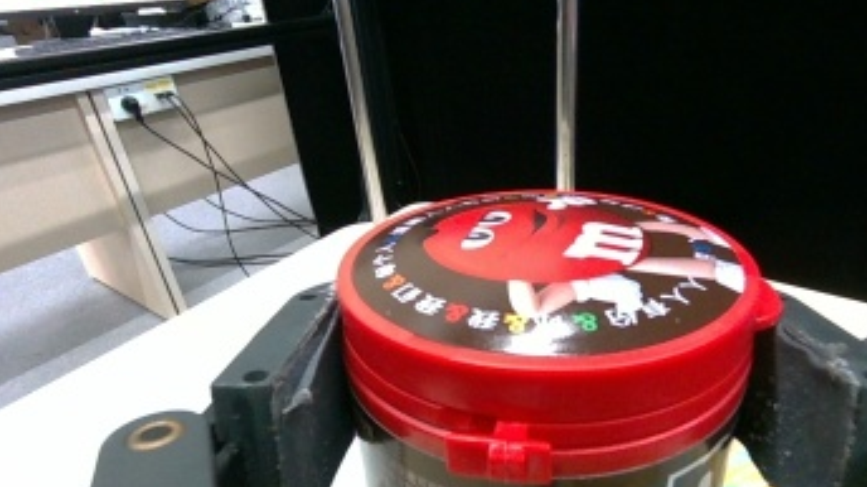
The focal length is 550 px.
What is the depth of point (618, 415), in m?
0.07
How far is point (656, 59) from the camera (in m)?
0.97
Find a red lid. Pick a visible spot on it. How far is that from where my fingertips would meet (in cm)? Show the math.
Where the fingertips would meet: pixel (538, 311), depth ≈ 11.4 cm
Red lid: pixel (555, 314), depth ≈ 7.2 cm
Forward = object depth − fingertip depth = 7.2 − 11.4 = -4.2 cm
Right of the fingertips ≈ -0.1 cm
Down from the fingertips ≈ -0.2 cm
Straight-line distance = √(forward² + right² + down²) = √((-4.2)² + (-0.1)² + (-0.2)²) = 4.2 cm
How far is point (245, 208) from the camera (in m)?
1.82
